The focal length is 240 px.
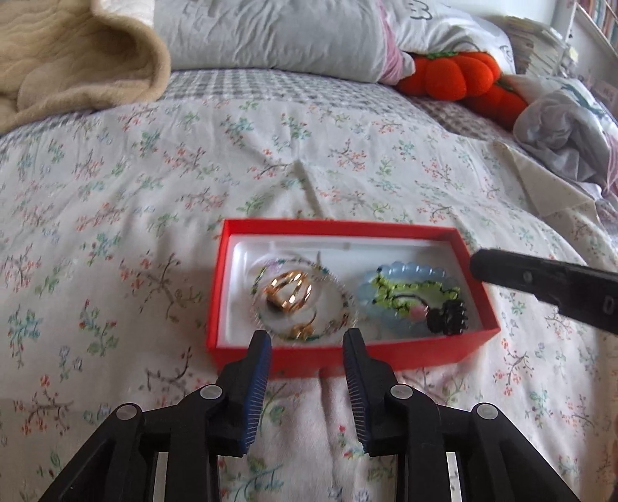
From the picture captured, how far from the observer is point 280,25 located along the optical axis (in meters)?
0.473

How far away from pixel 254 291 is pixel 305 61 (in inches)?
24.39

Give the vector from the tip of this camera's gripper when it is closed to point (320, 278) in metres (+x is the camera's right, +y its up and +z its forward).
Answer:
(0.007, 0.022, 0.060)

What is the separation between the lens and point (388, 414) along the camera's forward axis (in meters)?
0.071

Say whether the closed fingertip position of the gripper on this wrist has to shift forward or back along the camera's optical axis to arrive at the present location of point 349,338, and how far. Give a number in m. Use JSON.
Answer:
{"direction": "back", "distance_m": 0.019}

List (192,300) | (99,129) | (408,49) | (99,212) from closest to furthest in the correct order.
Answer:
(192,300) < (99,212) < (99,129) < (408,49)

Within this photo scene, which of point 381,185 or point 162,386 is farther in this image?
point 381,185

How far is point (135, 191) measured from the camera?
0.277 meters

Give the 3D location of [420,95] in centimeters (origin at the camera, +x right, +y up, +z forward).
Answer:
(31.8, 47.1, 67.3)

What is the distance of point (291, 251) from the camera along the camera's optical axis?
0.200 meters

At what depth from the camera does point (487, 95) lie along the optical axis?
60.3 centimetres

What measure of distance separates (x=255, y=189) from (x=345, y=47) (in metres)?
0.479

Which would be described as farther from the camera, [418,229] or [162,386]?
[418,229]

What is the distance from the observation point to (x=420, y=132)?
1.396 ft

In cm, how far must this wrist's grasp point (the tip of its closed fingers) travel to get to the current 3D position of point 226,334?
5.1

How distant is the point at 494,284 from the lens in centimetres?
13.4

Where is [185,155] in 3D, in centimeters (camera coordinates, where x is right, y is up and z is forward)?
(-16.8, 14.0, 33.9)

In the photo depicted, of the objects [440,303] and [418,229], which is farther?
[418,229]

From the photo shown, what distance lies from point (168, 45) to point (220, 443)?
726 millimetres

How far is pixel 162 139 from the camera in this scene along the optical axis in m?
0.332

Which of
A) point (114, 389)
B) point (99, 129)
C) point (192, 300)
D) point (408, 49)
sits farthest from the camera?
point (408, 49)

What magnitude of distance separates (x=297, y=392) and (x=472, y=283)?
0.145 meters

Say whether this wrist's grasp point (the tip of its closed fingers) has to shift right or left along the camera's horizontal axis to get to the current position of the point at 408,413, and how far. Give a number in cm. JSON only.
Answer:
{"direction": "right", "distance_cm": 2.8}

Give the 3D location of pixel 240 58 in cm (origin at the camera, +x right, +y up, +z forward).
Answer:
(-16.0, 46.8, 52.5)

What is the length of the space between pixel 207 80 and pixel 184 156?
24.3cm

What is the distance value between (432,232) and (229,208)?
0.190 m

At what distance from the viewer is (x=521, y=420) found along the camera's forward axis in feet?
0.524
